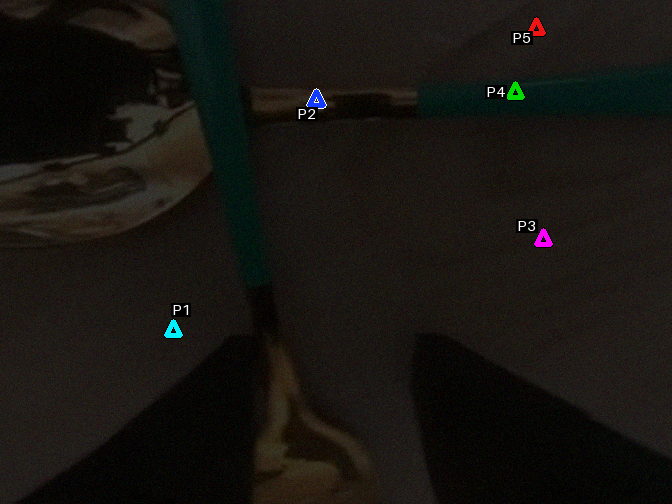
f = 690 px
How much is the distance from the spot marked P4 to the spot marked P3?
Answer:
0.8 inches.
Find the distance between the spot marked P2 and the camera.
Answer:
3.5 inches.
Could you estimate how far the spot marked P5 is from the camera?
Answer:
3.5 inches.
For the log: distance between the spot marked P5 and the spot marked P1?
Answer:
2.5 inches.
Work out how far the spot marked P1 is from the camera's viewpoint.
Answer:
4.0 inches.
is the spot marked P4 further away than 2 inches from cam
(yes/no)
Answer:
Yes.
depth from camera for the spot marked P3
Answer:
3.9 inches.
